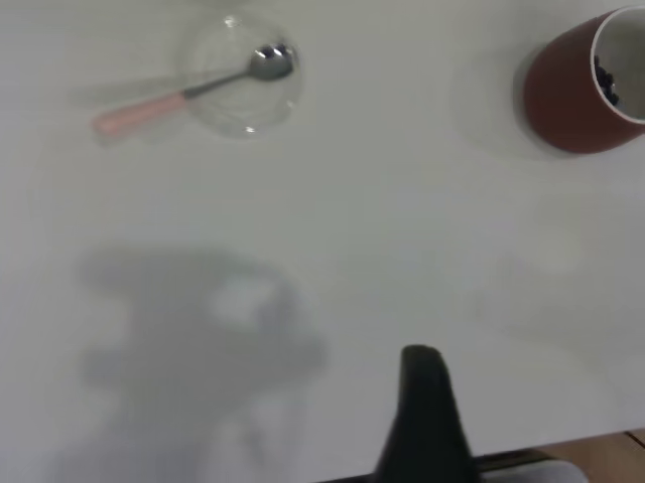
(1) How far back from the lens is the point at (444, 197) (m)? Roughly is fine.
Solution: 0.47m
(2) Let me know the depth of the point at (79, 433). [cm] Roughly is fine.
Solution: 41cm
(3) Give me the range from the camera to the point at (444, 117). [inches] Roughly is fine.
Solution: 19in
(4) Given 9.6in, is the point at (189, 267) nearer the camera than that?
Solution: no
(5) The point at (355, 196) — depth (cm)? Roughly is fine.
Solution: 46cm
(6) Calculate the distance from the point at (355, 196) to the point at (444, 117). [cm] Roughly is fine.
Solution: 9cm
